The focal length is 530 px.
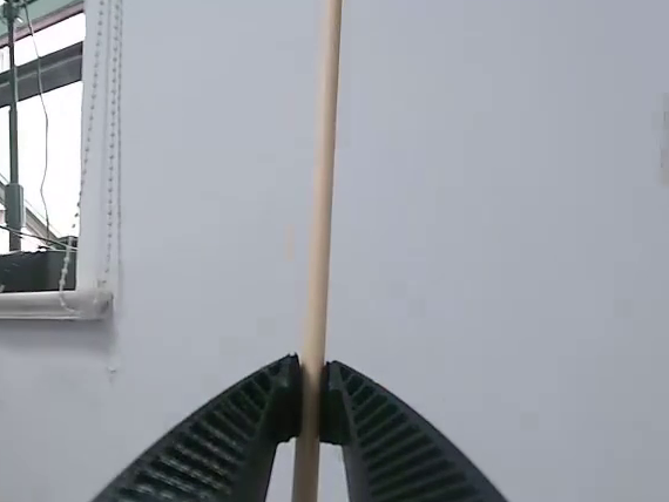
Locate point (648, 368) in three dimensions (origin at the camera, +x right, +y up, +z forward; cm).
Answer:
(20.9, -7.8, 34.8)

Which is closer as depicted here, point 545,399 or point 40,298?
point 545,399

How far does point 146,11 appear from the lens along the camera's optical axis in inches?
22.50

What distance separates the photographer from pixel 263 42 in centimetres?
49.7

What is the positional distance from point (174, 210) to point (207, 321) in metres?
0.119

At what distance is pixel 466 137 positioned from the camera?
0.404m

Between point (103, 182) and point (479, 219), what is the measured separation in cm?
41.2

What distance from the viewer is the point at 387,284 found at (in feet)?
1.412

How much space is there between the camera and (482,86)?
40.0cm

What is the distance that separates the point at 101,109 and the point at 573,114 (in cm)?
48.5

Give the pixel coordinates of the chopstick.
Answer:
[325,156]

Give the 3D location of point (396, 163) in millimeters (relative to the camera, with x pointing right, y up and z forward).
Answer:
(50, 71, 430)

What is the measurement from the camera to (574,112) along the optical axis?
36.9 cm

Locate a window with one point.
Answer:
(28, 156)

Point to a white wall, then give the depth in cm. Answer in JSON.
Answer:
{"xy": [521, 215], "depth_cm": 38.3}

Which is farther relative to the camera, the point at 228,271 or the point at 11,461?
the point at 11,461

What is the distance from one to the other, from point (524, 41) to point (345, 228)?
0.639 ft

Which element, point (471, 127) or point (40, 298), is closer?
point (471, 127)

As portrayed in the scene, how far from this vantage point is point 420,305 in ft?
1.373

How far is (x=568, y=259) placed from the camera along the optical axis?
0.369m
